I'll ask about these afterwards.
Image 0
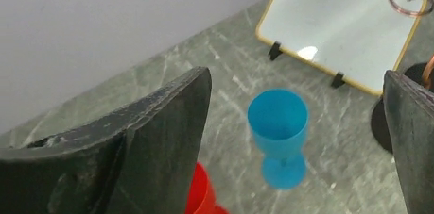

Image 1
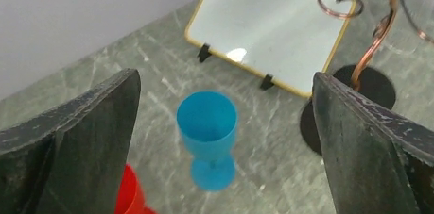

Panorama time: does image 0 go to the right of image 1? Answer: No
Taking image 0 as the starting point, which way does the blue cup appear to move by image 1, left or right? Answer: Left
